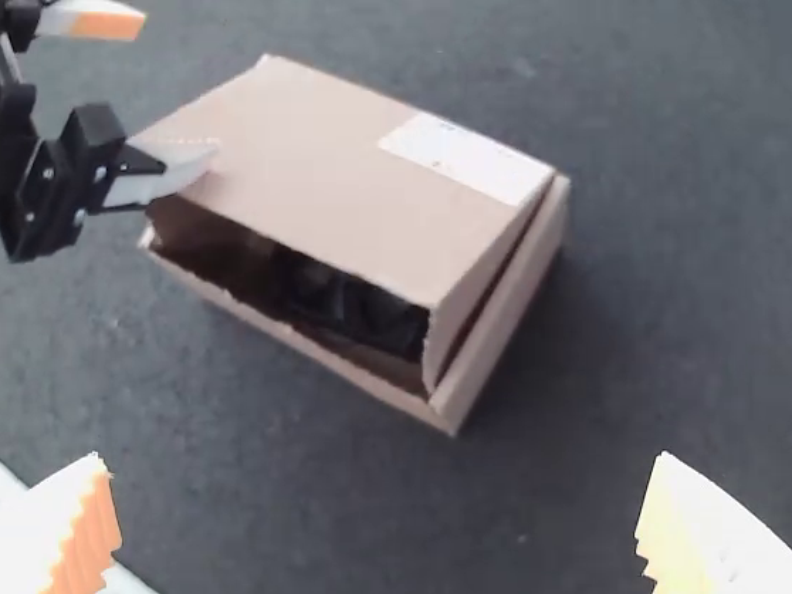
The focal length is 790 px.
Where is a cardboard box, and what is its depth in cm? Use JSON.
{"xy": [332, 171], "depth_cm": 34.0}
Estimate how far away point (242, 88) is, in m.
0.38
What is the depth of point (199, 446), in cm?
44.3
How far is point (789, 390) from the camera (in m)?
0.39
